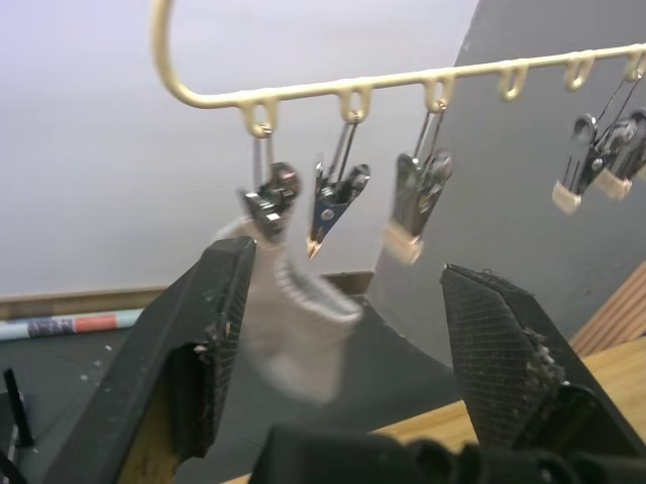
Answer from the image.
### Looking at this photo, what's the depth of the surface at (x=214, y=248)? Answer in a sentence.
The range from the camera to the surface at (x=214, y=248) is 8.6cm.

### So is the surface at (x=191, y=377) further from the camera than 10cm, would you say? Answer yes or no.
No

### Please compute the straight-line distance between the surface at (x=220, y=330) and the surface at (x=214, y=248). Answer in a sentence.
Measured point to point, the surface at (x=220, y=330) and the surface at (x=214, y=248) are 2.5cm apart.

### Does the surface at (x=500, y=321) lie beyond 4cm of the camera? Answer yes or no.
Yes

### From the camera, how far is the surface at (x=487, y=299)? Answer in a sentence.
The estimated depth of the surface at (x=487, y=299) from the camera is 8.4cm.

### Is the surface at (x=482, y=306) nearer to the point the photo was taken from than the surface at (x=165, y=434)? Answer yes or no.
No

### Distance of the surface at (x=220, y=330) from the lens? Answer in a sentence.
The distance between the camera and the surface at (x=220, y=330) comes out to 6.6cm.

